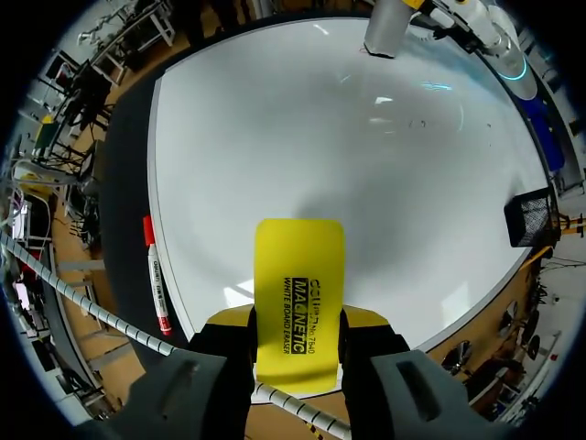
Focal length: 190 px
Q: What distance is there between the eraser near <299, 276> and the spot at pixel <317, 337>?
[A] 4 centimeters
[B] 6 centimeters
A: A
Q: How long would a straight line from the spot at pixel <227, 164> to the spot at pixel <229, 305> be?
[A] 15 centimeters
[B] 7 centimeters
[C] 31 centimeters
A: A
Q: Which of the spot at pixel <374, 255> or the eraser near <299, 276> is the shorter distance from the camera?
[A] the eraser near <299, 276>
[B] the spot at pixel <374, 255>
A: A
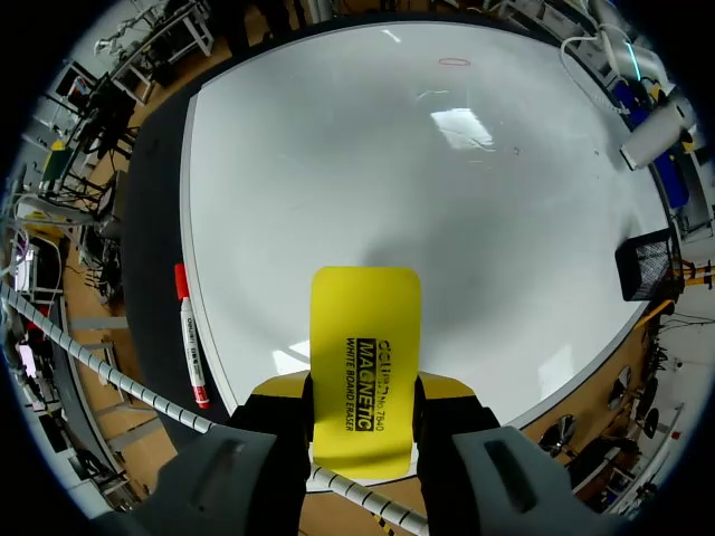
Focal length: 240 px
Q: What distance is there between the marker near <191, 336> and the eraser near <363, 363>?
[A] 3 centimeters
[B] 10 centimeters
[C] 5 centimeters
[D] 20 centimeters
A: D
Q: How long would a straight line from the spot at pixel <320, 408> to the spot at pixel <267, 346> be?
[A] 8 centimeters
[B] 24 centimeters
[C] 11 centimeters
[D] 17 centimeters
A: C
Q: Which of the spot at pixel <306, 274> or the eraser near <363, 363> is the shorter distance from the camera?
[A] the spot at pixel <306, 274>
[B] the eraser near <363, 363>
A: B
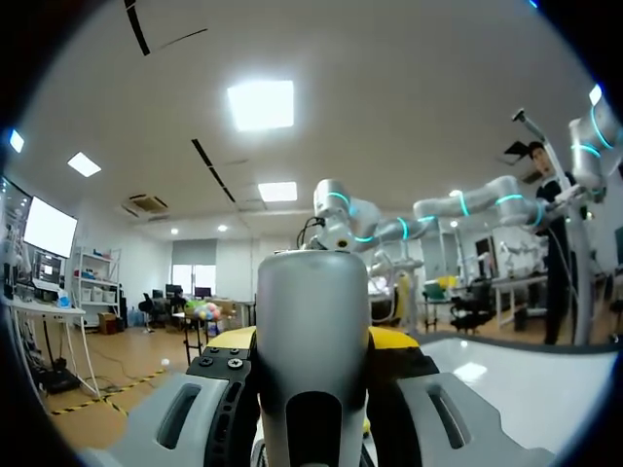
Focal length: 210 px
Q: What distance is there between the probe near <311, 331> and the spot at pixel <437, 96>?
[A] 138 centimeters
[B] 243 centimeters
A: B
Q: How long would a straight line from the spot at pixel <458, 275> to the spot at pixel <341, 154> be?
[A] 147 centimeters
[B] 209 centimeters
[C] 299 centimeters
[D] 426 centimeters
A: D
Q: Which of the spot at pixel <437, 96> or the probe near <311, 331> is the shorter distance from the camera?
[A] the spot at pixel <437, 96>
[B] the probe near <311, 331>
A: B
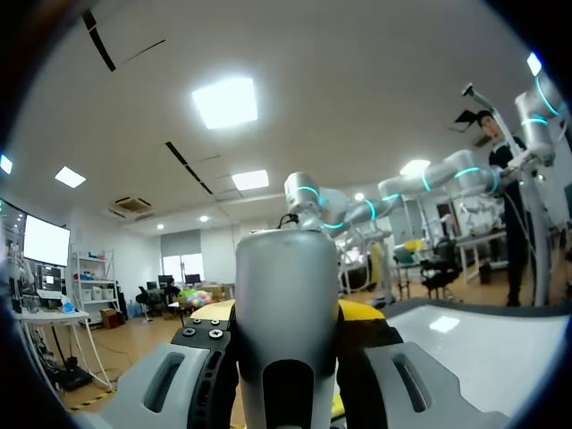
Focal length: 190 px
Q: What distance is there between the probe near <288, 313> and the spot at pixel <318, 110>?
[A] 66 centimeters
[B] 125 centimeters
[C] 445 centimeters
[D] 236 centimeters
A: D
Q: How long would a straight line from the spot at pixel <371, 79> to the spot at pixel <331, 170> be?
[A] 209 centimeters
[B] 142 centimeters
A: A
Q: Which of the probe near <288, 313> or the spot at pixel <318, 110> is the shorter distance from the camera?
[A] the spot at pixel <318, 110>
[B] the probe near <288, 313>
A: B
